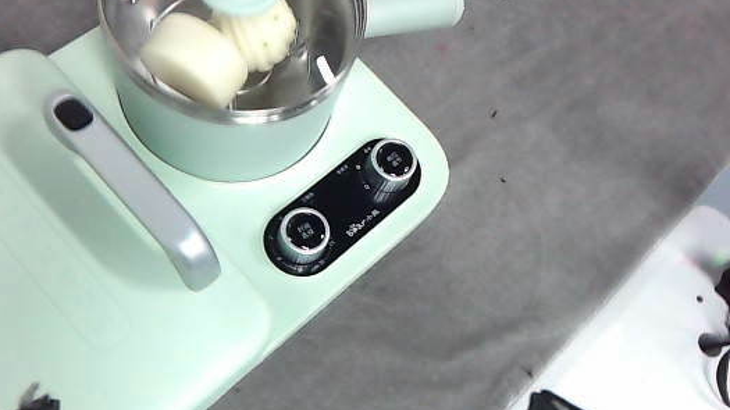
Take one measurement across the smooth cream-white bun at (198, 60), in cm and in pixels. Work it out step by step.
Physical size ≈ 6.1 cm
Edges: (150, 33), (242, 85)
Size in the image = √((242 - 150)² + (85 - 33)²) = 106 px
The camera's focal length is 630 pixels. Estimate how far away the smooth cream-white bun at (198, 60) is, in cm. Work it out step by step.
Distance from the camera = focal length × physical size / size in the image = 630 × 6.1 / 106 = 36.3 cm
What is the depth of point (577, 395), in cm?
47.8
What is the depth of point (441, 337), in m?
0.480
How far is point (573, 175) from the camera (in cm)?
54.2
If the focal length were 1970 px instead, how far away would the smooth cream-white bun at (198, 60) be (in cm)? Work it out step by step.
Distance from the camera = focal length × physical size / size in the image = 1970 × 6.1 / 106 = 113.4 cm
